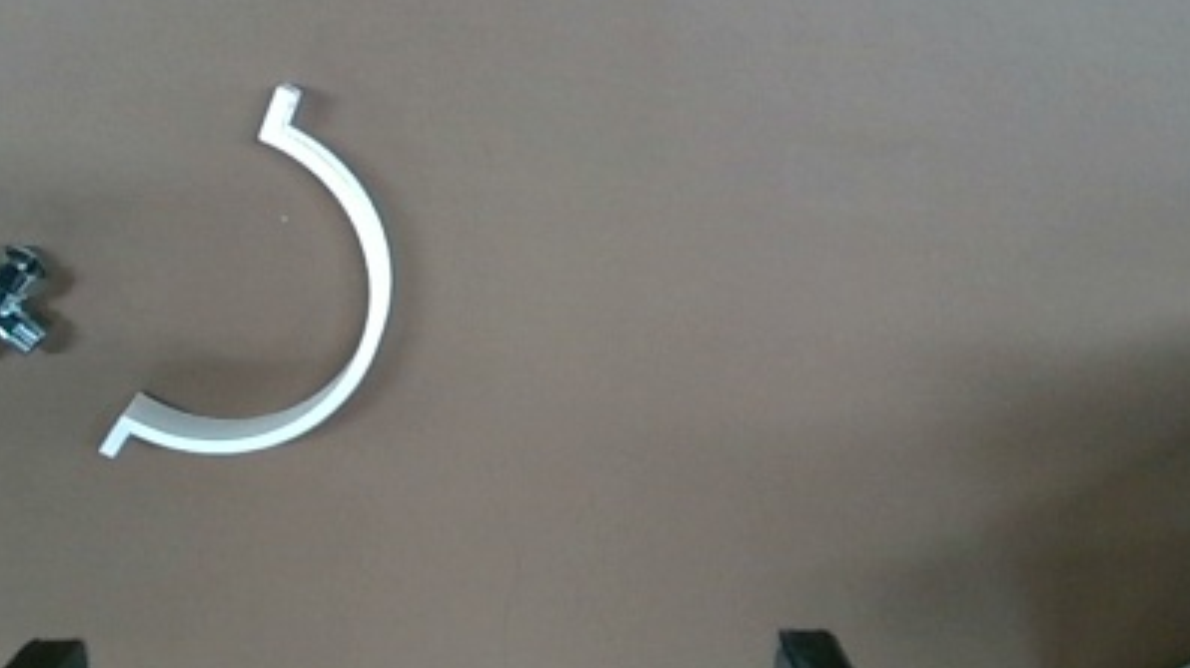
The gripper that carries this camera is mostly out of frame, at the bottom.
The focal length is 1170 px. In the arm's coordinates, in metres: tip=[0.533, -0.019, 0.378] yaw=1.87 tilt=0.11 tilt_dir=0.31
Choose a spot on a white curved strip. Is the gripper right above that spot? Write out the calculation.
White curved strip: at (154, 420)
Going straight down, the gripper lands at: (489, 192)
Error right in the picture ~ -0.163 m
Error up in the picture ~ -0.107 m
Picture right, in the arm's axes = (cos(yaw), sin(yaw)) = (cos(1.87), sin(1.87)) = (-0.295, 0.956)
Picture up, in the arm's axes = (-sin(yaw), cos(yaw)) = (-0.956, -0.295)
Move = error right * picture right + error up * picture up = -0.163 * (-0.295, 0.956) + (-0.107) * (-0.956, -0.295) = (0.150, -0.124) m
New position = tip + move = (0.533, -0.019) + (0.150, -0.124) = (0.683, -0.143) m
Length of the move = sqrt(0.150**2 + (-0.124)**2) = 0.195 m
Lined up (within 0.02 m)? 0.195 >= 0.02, so no
